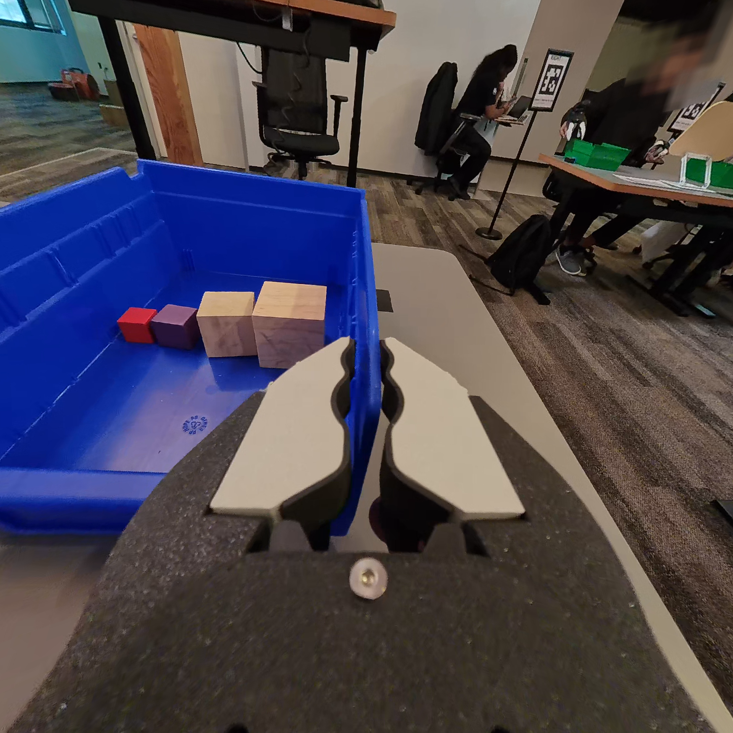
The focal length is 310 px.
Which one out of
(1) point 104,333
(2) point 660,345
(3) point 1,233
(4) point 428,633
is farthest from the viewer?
(2) point 660,345

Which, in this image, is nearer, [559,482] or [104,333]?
[559,482]

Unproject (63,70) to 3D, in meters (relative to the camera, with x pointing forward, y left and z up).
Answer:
(4.127, 4.065, 3.968)

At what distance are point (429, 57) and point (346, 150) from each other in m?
1.208

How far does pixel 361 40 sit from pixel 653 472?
196.6 cm

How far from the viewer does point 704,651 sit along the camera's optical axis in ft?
2.448

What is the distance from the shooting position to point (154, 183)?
11.34 inches

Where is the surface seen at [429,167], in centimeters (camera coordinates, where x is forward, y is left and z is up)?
(396.2, -81.4, 256.0)

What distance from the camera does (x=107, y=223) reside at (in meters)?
0.241

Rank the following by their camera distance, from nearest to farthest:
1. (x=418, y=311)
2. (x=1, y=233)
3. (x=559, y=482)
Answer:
(x=559, y=482), (x=1, y=233), (x=418, y=311)

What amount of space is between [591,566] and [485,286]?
2.223m

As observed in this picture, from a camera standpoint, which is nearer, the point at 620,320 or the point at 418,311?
the point at 418,311

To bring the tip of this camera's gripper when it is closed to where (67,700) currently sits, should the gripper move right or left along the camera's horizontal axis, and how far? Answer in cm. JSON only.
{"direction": "left", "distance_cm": 4.0}

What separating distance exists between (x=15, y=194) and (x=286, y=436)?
341.9 centimetres

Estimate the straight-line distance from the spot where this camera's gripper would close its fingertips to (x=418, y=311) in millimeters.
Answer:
221

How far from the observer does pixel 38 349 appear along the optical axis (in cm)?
19.0

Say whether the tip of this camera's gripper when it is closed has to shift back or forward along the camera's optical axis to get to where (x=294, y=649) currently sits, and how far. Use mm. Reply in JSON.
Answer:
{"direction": "back", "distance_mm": 101}

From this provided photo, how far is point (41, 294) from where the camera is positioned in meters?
0.193

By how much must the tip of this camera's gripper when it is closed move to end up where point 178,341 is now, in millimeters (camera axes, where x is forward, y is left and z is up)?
(105, 152, 10)

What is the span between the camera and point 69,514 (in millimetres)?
122

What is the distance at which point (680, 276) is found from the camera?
2.160m

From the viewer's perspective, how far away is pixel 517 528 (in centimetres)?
6.0

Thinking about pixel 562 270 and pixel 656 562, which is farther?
pixel 562 270

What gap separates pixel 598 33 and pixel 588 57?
261 millimetres

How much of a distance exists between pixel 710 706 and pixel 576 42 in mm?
7636

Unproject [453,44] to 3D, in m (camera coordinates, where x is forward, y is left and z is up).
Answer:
(3.190, -0.901, 3.337)

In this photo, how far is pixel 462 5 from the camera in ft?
9.867
